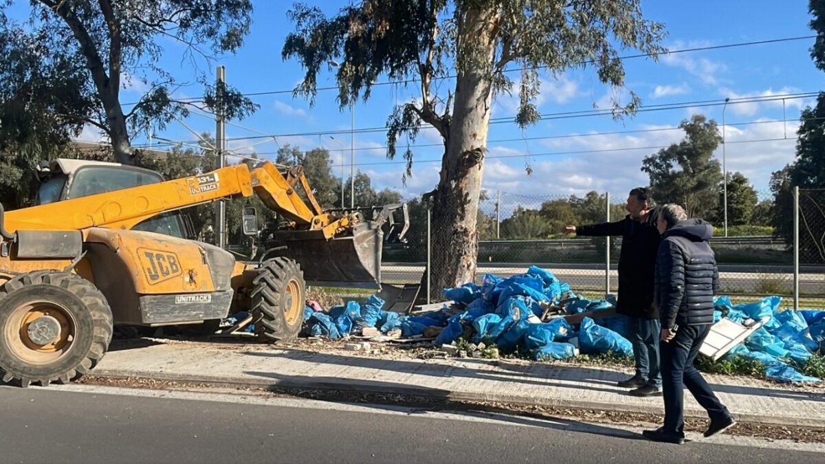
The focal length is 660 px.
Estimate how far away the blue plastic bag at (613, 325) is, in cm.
851.6
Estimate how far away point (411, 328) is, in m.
9.539
